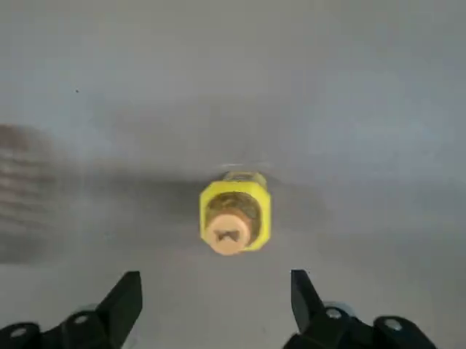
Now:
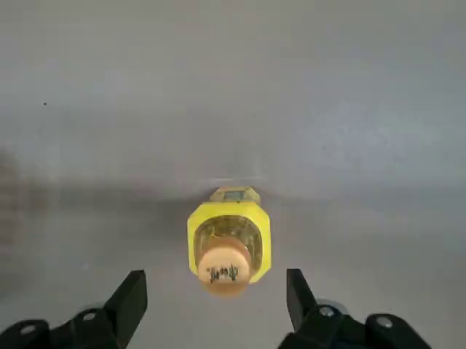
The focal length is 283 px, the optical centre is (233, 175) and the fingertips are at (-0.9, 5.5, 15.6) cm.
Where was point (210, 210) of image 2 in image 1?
[219, 187]
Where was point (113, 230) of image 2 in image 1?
[133, 208]
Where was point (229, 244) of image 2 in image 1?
[234, 213]
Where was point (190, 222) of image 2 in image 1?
[202, 196]
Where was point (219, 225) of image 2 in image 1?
[226, 200]
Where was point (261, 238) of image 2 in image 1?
[262, 212]
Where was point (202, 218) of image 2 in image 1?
[213, 193]
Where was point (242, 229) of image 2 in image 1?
[245, 204]
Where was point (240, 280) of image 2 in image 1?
[241, 241]
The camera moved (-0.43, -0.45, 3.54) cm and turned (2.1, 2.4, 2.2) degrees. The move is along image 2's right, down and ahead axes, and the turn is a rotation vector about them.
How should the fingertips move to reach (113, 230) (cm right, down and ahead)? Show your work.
Same point in image 1: (133, 208)
Lens distortion: small
Without the rotation = (133, 208) rotated by (-2.1, -2.4, -2.2) degrees = (120, 223)
Shift in x = 120 − 113 = 7 px, too small to triangulate
Estimated depth ≈ 36.7 cm
Right of the camera = (x − centre x) × depth ÷ focal length = (113 − 233) × 36.7 ÷ 283 = -15.6 cm
Down from the camera = (y − centre y) × depth ÷ focal length = (230 − 175) × 36.7 ÷ 283 = 7.1 cm
Offset = (right, down, depth) − fingertips = (-15.6, 7.1, 36.7) − (-0.9, 5.5, 15.6) = (-14.7, 1.6, 21.1) cm
Would the fingertips close on that exact spot? no
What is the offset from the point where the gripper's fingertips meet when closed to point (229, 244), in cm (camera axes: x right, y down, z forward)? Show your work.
Same point in image 1: (234, 213)
Lens distortion: small
Without the rotation = (234, 213) rotated by (-2.1, -2.4, -2.2) degrees = (224, 224)
Shift in y = 224 − 244 = -20 px
Pixels from centre = 224 − 175 = 49 px
Depth = (focal length × move down − pixels from centre × move ahead) ÷ shift = (283 × (-0.45) − 49 × 3.54) ÷ (-20) = (-127.35 − 173.46) ÷ (-20) = -300.81 ÷ (-20) = 15.0 cm
Right of the camera = (x − centre x) × depth ÷ focal length = (229 − 233) × 15.0 ÷ 283 = -0.2 cm
Down from the camera = (y − centre y) × depth ÷ focal length = (244 − 175) × 15.0 ÷ 283 = 3.7 cm
Offset = (right, down, depth) − fingertips = (-0.2, 3.7, 15.0) − (-0.9, 5.5, 15.6) = (0.7, -1.8, -0.6) cm
Would the fingertips close on that exact spot? no
